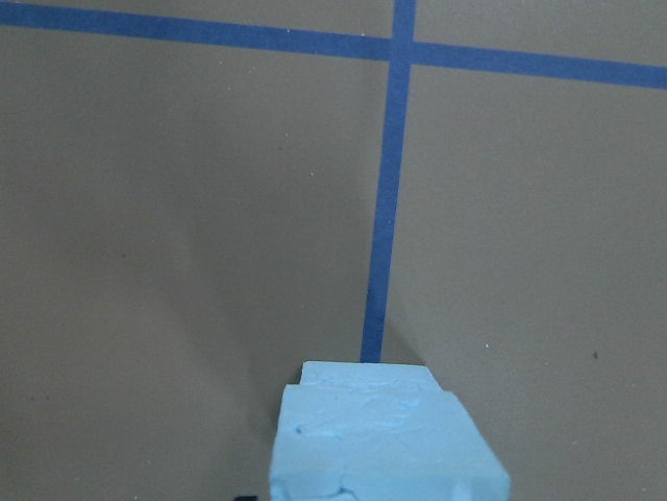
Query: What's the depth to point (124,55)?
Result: About 21.5 centimeters.
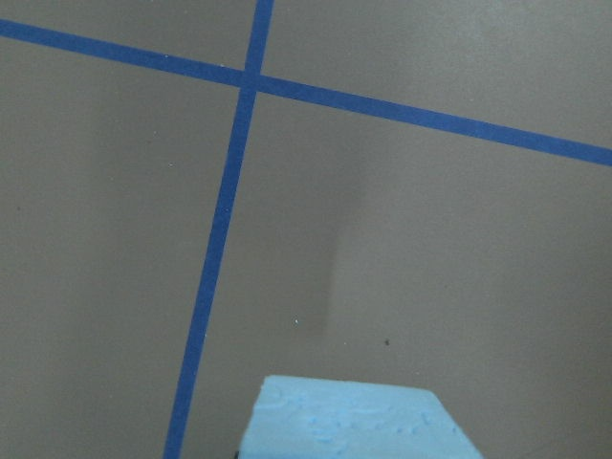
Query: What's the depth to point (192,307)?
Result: About 26.5 centimeters.
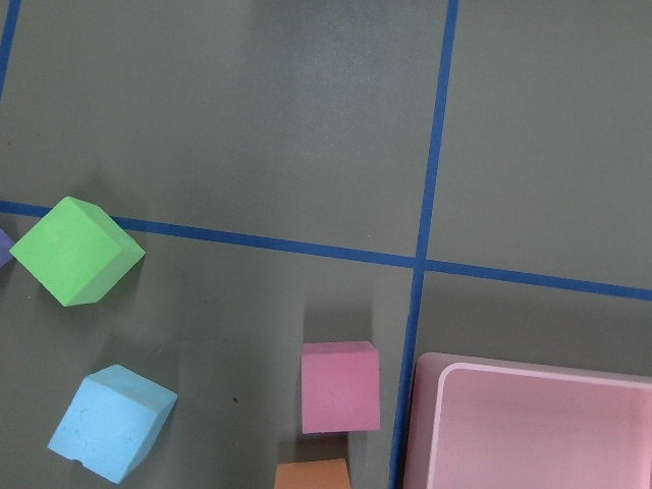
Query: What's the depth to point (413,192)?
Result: About 43.3 centimeters.
